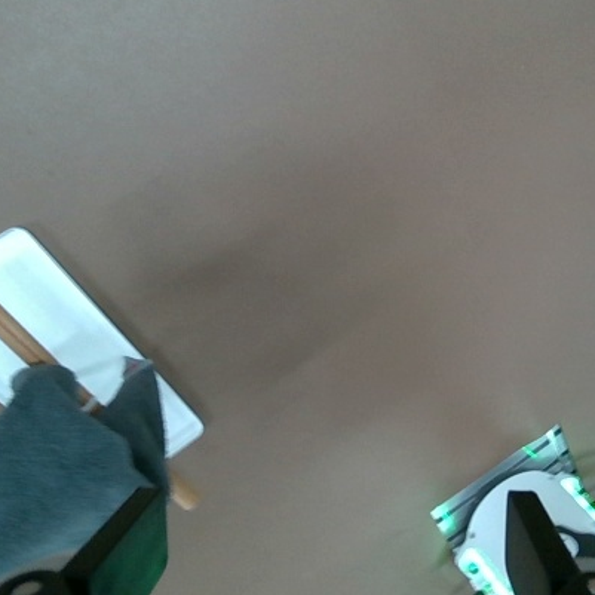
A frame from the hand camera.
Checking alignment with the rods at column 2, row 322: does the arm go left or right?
Left, no doubt.
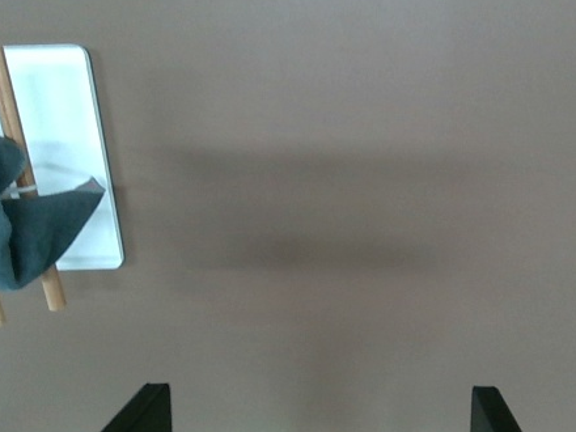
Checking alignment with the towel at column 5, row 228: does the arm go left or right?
Left, no doubt.
